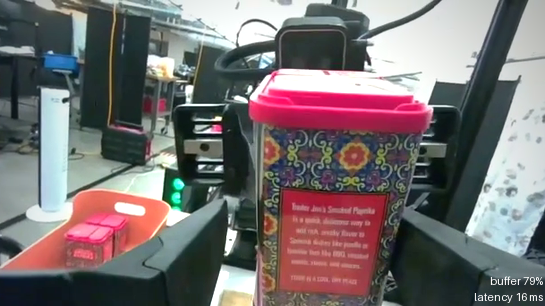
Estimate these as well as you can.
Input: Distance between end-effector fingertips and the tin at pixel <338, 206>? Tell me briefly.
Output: The tin at pixel <338, 206> is 3.1 centimetres away.
